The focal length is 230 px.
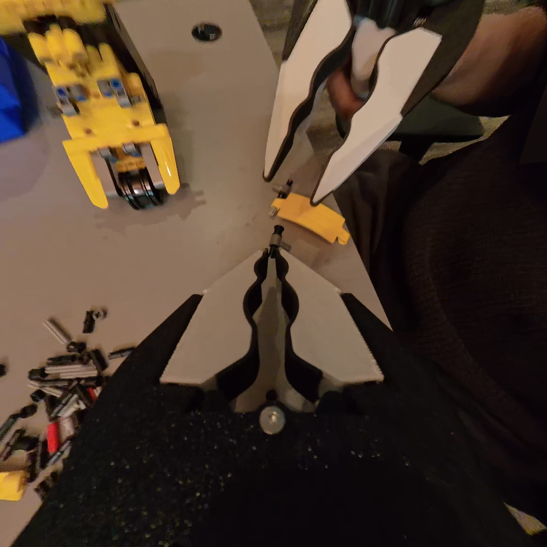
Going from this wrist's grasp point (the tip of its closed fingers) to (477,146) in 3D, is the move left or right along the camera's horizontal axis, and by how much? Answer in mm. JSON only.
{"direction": "right", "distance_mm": 199}

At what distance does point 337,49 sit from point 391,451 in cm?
18.4

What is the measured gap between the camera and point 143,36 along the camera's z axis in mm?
256

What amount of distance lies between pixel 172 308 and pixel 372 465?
16.0cm

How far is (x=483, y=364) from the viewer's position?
20.6cm

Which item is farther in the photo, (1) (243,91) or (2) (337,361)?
(1) (243,91)

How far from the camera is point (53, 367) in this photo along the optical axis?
154 mm

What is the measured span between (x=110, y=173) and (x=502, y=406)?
14.99 inches

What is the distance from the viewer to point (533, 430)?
0.200m

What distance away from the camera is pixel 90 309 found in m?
0.170

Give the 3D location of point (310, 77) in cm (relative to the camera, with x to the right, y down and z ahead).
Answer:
(2.2, -11.4, 13.4)

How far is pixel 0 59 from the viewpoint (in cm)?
18.9

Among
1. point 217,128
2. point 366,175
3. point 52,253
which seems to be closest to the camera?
point 52,253

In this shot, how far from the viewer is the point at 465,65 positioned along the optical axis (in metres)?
0.199

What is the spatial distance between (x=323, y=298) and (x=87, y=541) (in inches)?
3.25

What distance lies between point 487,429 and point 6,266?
44.3 cm

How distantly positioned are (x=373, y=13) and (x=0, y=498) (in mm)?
355

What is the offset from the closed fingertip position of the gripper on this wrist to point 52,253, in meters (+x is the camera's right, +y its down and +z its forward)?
(-0.174, -0.001, 0.028)

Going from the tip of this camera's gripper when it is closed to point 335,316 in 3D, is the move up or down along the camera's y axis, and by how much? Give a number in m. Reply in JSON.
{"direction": "down", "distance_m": 0.030}

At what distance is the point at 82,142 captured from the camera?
0.160 m

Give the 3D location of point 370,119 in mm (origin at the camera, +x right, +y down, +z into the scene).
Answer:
(55, -87, 129)

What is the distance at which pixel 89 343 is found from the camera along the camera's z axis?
0.163 meters

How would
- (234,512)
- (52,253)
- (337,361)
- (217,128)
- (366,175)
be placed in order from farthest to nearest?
(366,175), (217,128), (52,253), (337,361), (234,512)

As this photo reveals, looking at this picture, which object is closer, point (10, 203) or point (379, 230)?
point (10, 203)

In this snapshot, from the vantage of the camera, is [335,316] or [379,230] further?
[379,230]

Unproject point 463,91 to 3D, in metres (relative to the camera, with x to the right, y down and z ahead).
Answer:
(0.189, -0.181, 0.228)

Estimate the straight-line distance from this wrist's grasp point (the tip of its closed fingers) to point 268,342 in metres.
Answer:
0.068
